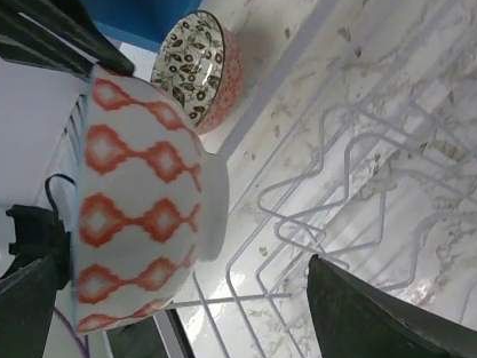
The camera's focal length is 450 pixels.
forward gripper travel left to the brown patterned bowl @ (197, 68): 0.32 metres
